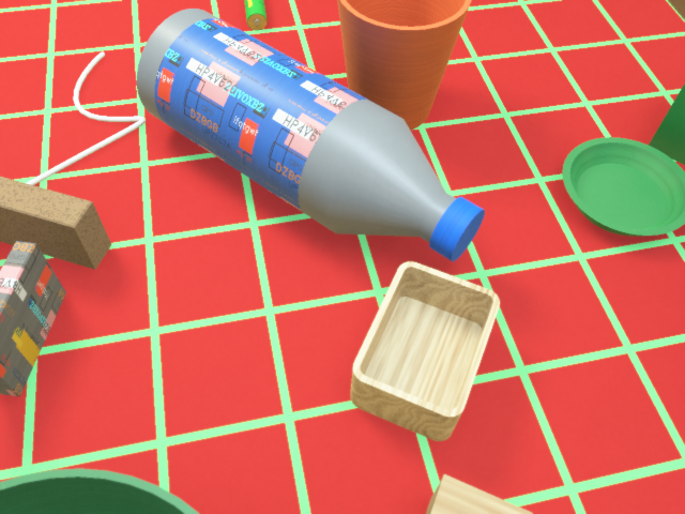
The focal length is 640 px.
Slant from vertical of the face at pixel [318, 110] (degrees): 78 degrees
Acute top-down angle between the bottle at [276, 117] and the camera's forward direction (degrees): 54 degrees
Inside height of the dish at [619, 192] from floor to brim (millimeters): 10 mm
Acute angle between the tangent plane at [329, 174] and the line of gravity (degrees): 38 degrees
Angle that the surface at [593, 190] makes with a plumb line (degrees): 90 degrees
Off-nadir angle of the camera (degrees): 35 degrees
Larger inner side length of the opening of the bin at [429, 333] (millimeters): 63 mm
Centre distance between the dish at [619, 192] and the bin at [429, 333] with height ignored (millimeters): 167 mm
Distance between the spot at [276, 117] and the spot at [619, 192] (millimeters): 208 mm
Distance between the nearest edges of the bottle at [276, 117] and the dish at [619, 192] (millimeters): 69 mm
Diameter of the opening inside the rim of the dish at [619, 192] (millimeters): 66 mm
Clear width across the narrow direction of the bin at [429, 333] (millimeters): 45 mm
